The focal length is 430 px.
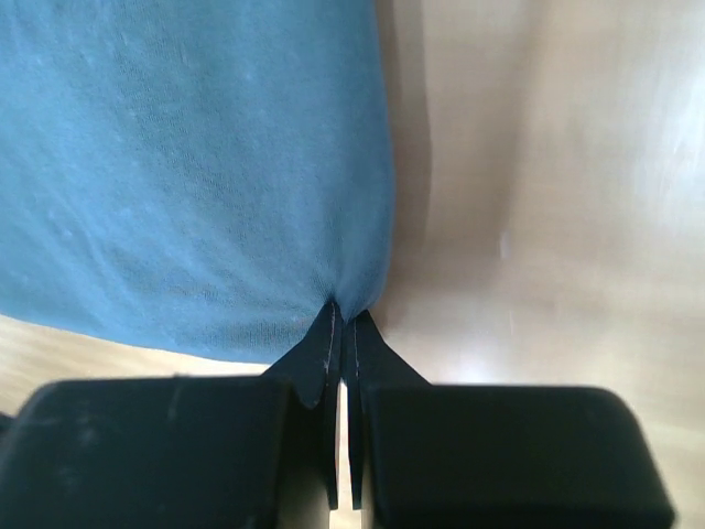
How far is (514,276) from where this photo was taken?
124 mm

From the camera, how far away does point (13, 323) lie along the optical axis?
0.268 metres

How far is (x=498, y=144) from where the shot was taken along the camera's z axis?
107 mm

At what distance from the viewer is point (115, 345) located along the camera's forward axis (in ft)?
0.765

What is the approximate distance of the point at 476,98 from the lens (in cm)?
10.3

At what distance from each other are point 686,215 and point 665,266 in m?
0.014

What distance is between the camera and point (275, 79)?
0.377ft

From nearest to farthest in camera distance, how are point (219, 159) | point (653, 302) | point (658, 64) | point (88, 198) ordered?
1. point (658, 64)
2. point (653, 302)
3. point (219, 159)
4. point (88, 198)

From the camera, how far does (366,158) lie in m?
0.118

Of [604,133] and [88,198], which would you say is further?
[88,198]

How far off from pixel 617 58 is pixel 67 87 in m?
0.154

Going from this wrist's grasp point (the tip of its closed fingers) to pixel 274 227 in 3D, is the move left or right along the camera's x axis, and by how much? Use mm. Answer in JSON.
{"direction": "left", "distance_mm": 23}

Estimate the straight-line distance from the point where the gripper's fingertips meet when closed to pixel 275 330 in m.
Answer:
0.031

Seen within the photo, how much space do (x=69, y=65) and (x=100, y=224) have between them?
5.8 centimetres

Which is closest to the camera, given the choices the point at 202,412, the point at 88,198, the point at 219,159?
the point at 202,412

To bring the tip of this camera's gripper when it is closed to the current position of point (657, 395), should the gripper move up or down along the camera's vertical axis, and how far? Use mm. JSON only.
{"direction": "down", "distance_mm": 21}

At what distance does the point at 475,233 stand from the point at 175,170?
97mm

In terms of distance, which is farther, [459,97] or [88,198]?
[88,198]

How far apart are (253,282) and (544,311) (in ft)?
0.316

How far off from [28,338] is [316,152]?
26.0 cm

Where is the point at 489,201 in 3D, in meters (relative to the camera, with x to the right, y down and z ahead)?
(0.036, -0.017, 0.115)

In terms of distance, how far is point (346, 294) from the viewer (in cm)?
13.9

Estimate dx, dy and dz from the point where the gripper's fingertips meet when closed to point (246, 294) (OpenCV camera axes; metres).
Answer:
(-0.037, -0.007, 0.010)

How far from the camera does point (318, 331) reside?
114mm

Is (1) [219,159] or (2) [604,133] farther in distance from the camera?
(1) [219,159]

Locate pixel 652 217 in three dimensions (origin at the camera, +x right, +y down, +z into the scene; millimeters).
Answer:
(71, -11, 102)

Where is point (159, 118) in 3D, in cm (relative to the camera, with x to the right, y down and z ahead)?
(-6.0, -4.5, 13.2)
